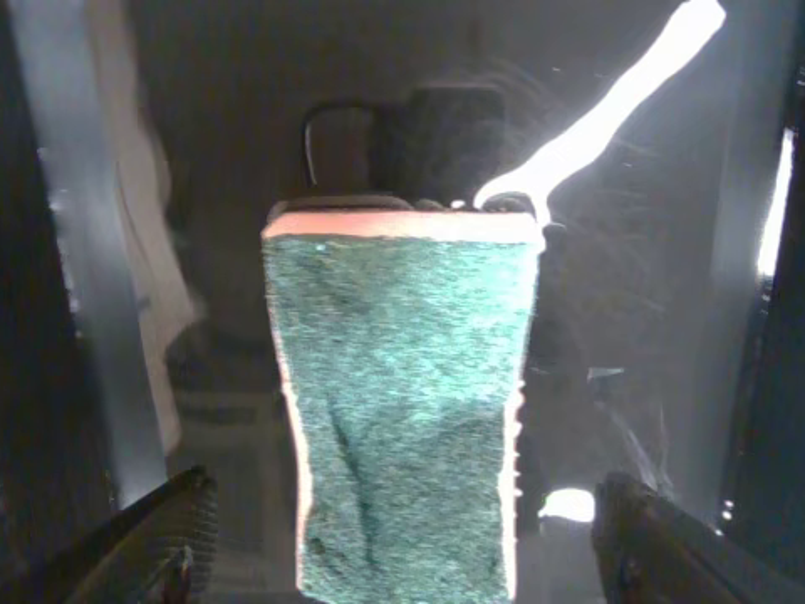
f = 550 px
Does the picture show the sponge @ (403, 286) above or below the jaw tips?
above

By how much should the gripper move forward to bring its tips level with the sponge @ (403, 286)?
25 millimeters

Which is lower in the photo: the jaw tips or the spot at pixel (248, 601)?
the spot at pixel (248, 601)

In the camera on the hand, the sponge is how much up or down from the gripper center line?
up: 29 millimeters

